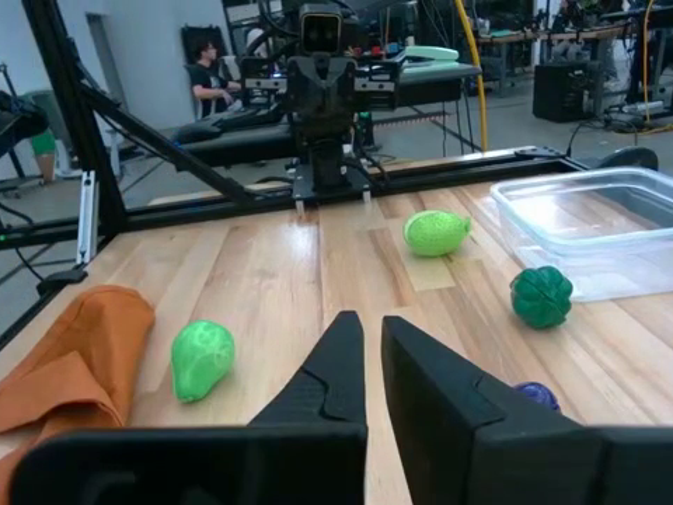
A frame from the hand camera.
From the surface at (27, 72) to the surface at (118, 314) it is 219.8 in.
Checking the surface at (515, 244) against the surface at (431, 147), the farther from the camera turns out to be the surface at (431, 147).
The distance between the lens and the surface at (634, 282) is 15.7 in.
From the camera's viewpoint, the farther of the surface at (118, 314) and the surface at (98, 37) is the surface at (98, 37).
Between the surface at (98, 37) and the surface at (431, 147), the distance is 156.4 in.
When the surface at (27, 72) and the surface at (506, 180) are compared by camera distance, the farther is the surface at (27, 72).
